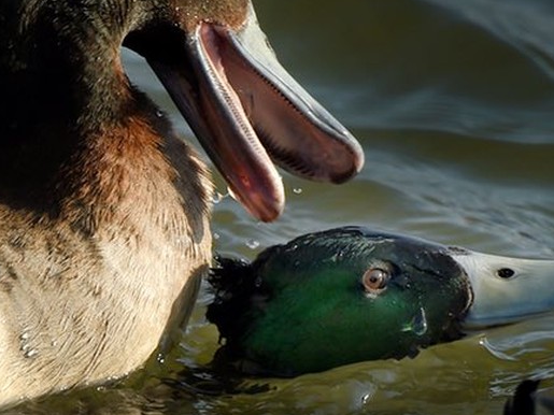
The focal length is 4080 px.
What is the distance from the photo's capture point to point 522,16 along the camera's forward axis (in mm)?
17946

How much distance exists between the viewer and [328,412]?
12.1 meters

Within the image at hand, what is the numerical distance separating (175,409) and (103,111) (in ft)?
2.99

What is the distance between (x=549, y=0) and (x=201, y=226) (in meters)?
5.83

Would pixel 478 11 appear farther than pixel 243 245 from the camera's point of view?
Yes

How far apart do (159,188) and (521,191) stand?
3.41 metres

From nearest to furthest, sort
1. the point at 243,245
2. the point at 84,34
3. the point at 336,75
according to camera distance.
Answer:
1. the point at 84,34
2. the point at 243,245
3. the point at 336,75

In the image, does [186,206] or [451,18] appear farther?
[451,18]

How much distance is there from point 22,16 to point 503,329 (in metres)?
2.43

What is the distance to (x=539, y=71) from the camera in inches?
673

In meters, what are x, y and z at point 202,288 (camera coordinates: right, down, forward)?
(-0.25, 0.27, 13.79)

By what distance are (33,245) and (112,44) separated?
725mm

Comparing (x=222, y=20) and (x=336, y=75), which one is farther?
(x=336, y=75)

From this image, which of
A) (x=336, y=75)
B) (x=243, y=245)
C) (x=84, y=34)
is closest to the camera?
(x=84, y=34)

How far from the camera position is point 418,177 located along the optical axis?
615 inches

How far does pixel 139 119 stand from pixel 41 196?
2.15ft

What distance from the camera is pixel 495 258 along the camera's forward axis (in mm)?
12443

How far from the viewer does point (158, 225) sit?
12281 mm

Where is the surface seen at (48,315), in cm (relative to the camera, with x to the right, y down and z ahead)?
(-65, 31, 1164)

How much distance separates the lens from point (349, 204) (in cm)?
1512

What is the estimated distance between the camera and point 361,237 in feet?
40.3

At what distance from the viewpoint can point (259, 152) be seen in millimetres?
12575

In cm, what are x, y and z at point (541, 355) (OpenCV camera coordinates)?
(85, 48, 1312)
